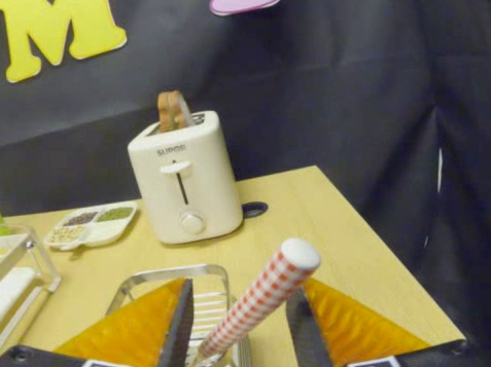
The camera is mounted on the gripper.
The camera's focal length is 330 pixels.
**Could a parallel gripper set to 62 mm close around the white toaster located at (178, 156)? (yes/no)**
No

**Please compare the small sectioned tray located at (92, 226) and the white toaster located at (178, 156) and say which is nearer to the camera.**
The white toaster is nearer the lens.

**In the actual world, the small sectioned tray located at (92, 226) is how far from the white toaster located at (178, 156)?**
The distance is about 24.4 cm.

